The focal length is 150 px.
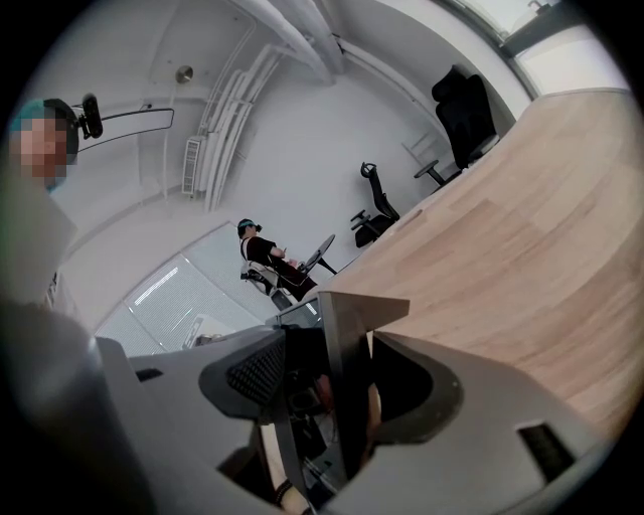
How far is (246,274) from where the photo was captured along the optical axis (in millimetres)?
1421

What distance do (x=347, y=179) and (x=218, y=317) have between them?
8.320 ft

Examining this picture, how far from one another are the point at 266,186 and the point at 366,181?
155.0 centimetres

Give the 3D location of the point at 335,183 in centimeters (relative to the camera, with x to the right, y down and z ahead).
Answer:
(14.9, -100.7, 194.8)

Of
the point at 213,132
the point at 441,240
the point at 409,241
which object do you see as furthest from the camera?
the point at 213,132

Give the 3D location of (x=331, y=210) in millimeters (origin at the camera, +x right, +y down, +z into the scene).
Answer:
(100, -676, 2142)

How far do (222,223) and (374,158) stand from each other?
2675mm

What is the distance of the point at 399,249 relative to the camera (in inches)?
14.85

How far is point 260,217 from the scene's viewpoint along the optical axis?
2.542 m

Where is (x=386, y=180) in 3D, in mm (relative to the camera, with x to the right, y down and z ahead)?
(793, -982, 1743)

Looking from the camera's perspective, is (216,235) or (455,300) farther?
(216,235)

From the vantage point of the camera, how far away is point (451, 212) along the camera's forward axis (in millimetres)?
277

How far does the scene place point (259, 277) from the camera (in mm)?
1486

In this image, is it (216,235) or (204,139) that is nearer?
(204,139)

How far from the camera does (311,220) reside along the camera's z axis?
230.2cm

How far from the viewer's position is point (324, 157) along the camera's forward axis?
1.816 m

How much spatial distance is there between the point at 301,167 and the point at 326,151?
0.421 m

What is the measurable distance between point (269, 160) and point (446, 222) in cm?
250.0

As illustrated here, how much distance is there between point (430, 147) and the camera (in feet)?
4.335

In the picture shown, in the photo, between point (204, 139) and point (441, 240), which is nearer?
point (441, 240)

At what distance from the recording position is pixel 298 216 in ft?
7.647

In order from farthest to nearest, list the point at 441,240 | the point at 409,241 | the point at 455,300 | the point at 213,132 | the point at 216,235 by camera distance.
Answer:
the point at 216,235, the point at 213,132, the point at 409,241, the point at 441,240, the point at 455,300

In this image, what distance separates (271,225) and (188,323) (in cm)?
194.1
